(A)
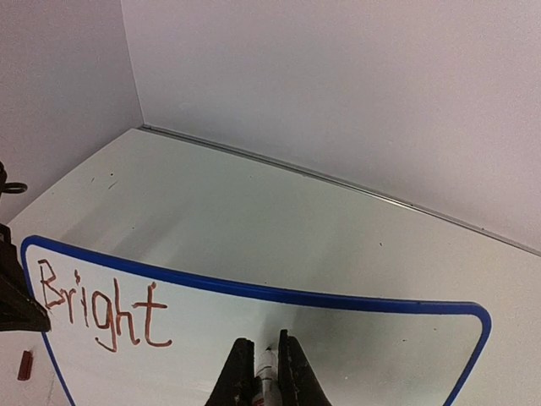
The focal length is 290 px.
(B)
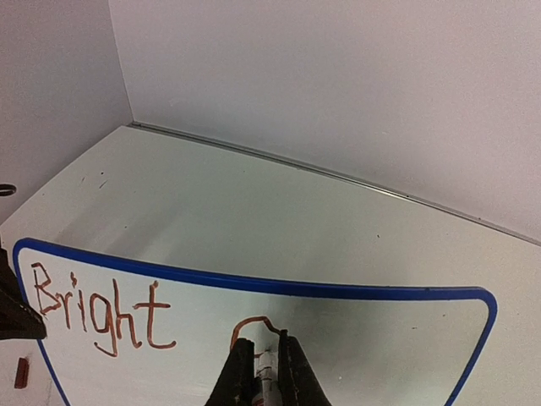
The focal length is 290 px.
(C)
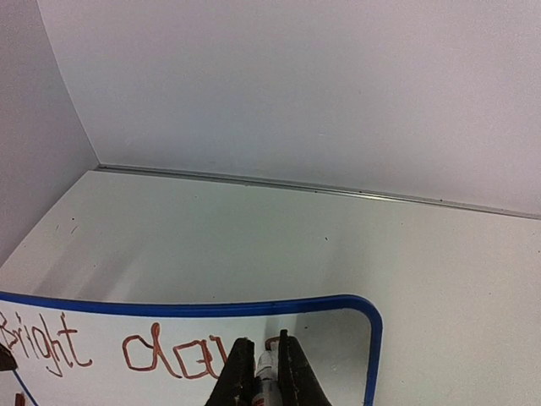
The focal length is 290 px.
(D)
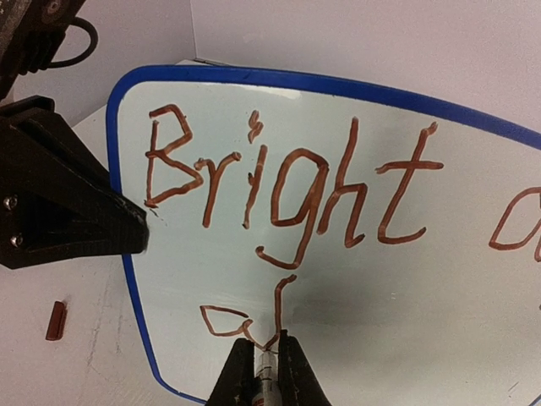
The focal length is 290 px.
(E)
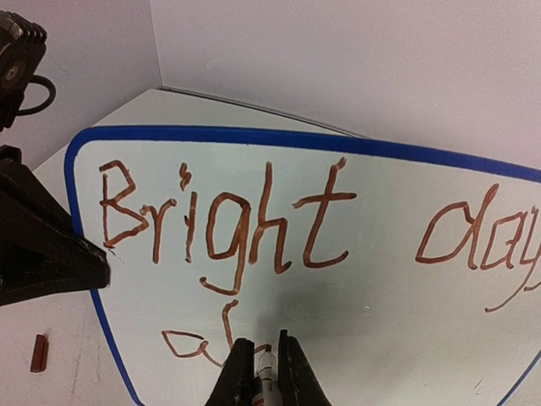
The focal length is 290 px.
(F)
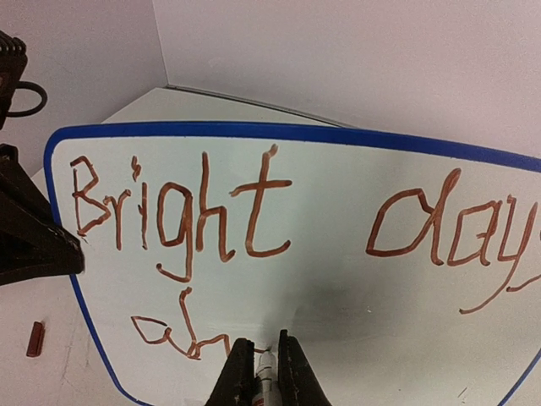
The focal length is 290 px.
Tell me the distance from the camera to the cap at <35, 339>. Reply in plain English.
222 mm or so.
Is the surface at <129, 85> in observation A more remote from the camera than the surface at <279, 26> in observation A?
yes
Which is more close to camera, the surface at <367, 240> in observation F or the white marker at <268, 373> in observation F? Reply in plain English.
The closer one is the white marker at <268, 373> in observation F.
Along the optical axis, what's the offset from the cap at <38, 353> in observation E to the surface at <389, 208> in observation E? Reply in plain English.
Approximately -102 mm.
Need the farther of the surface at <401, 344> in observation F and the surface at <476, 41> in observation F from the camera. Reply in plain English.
It's the surface at <476, 41> in observation F.
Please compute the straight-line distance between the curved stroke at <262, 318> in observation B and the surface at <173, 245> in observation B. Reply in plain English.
Roughly 293 mm.
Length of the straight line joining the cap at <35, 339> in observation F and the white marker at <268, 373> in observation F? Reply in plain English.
Approximately 301 mm.
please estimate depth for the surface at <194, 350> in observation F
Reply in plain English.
Looks like 141 mm.
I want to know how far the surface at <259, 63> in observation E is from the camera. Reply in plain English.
508 mm or so.
